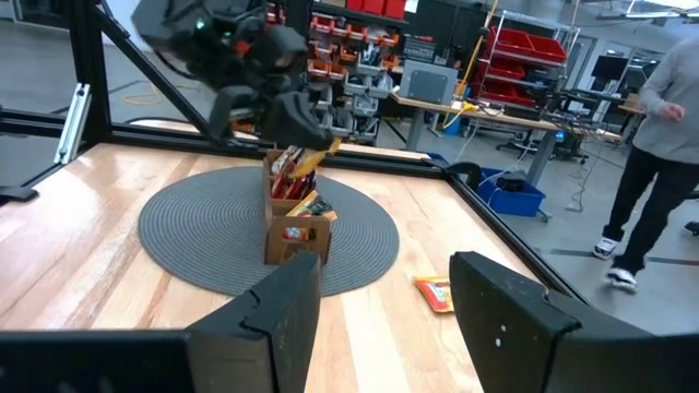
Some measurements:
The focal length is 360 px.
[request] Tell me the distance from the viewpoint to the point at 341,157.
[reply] roughly 78.0 cm
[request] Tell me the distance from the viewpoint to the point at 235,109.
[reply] roughly 34.7 cm
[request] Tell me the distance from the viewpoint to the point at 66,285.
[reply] roughly 34.2 cm
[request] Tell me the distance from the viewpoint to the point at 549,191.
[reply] roughly 318.3 cm
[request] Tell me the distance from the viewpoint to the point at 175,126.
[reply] roughly 76.5 cm
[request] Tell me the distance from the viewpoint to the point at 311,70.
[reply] roughly 206.9 cm
